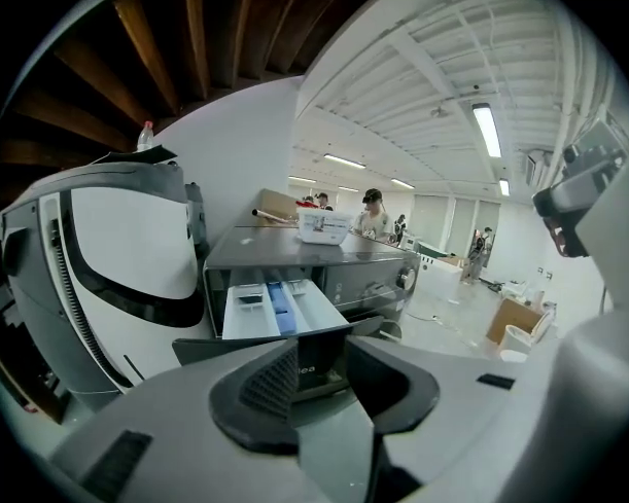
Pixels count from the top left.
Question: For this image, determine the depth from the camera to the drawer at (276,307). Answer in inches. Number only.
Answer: 9.4

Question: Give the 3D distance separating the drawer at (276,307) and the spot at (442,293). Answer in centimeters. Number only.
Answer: 340.4

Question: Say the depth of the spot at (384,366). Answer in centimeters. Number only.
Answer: 6.4

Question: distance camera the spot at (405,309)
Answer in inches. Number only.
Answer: 18.5

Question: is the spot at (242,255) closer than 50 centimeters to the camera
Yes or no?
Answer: Yes

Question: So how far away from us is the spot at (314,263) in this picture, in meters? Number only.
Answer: 0.278

